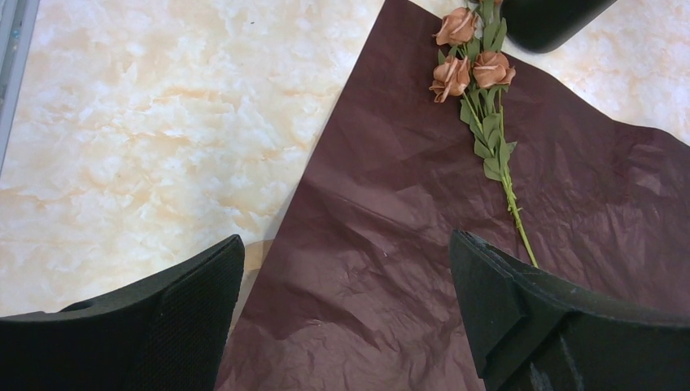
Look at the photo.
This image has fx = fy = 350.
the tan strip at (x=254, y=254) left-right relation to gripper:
left
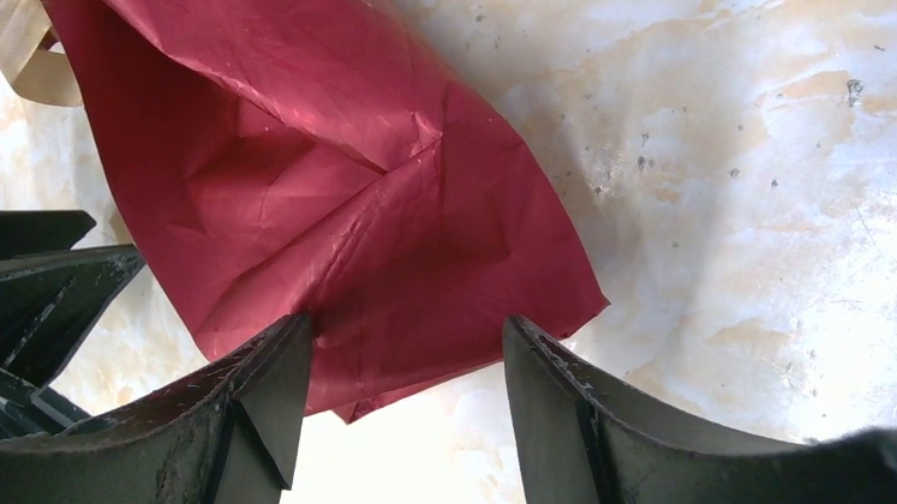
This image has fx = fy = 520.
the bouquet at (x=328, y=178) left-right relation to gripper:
left
